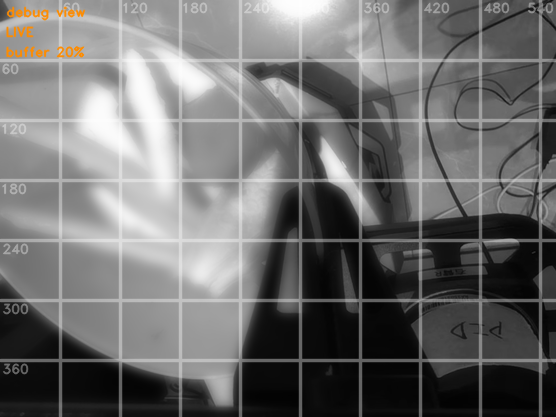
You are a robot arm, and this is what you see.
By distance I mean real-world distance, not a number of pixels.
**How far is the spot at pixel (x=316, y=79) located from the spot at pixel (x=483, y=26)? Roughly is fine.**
41 centimeters.

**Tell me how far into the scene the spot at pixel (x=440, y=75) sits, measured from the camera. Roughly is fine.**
93 centimeters.

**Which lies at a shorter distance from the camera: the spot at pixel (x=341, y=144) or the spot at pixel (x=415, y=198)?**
The spot at pixel (x=341, y=144).

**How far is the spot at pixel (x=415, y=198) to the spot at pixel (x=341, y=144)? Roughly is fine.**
40 centimeters.

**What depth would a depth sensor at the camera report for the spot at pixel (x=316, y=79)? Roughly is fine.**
100 centimeters.

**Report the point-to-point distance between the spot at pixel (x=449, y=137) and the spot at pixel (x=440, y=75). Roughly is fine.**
17 centimeters.

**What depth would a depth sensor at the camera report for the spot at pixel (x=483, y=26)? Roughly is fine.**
86 centimeters.

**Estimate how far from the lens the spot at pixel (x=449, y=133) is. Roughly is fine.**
100 centimeters.

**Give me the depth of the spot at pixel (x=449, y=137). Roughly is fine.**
101 centimeters.

